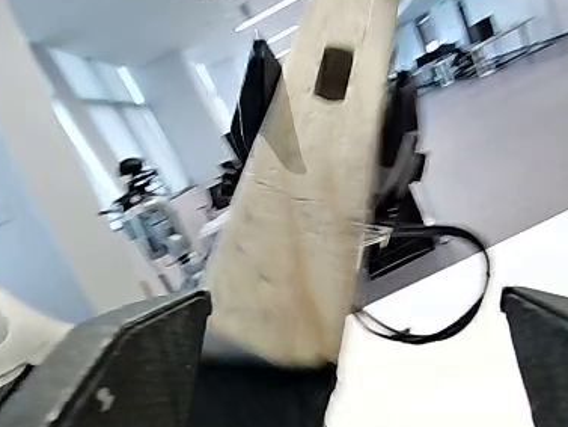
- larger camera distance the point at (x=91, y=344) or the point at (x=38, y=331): point at (x=38, y=331)
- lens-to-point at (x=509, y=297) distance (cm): 9.1
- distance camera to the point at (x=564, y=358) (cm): 6.5
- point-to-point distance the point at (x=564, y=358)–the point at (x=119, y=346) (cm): 6.9
